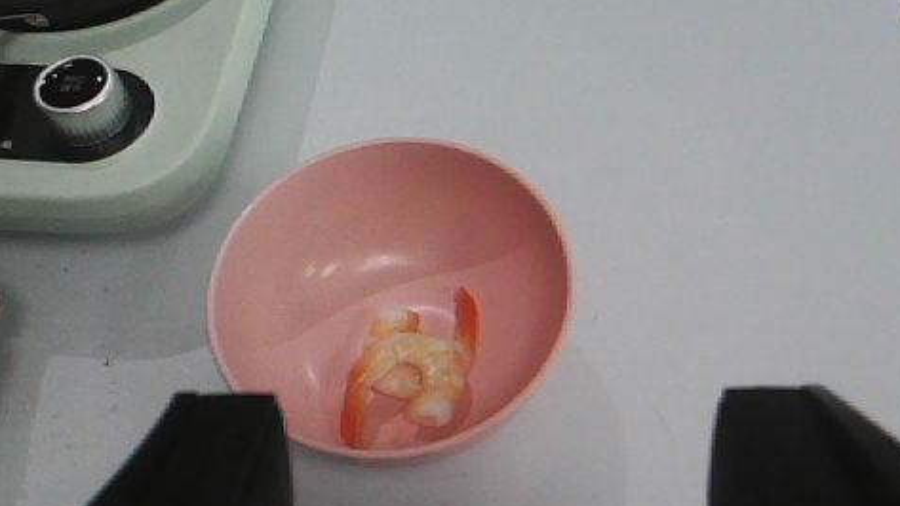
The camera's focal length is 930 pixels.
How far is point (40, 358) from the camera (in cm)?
39.7
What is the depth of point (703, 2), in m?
0.508
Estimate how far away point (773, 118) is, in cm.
46.1
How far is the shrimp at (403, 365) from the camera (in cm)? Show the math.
True size ≈ 4.3 cm
Endpoints: (362, 355), (467, 382)
Size in pixels = √((467 − 362)² + (382 − 355)²) = 108 px
Distance from the camera = focal length × true size ÷ size in pixels = 930 × 4.3 ÷ 108 = 37.0 cm
